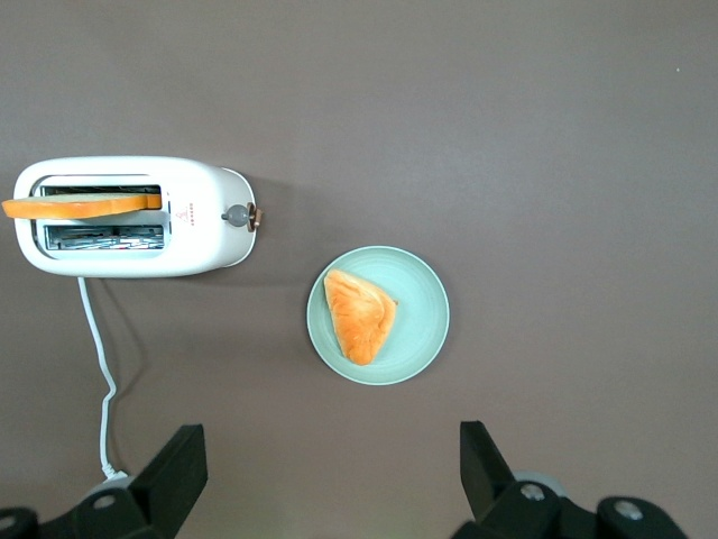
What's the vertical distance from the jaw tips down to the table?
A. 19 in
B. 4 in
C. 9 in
A
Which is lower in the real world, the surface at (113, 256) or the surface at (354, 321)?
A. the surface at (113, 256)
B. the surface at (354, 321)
B
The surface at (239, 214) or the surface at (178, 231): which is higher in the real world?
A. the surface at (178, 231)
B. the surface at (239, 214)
A
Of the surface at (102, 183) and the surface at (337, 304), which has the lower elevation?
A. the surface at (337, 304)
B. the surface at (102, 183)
A
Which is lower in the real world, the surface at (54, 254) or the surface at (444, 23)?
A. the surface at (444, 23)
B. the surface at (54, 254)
A
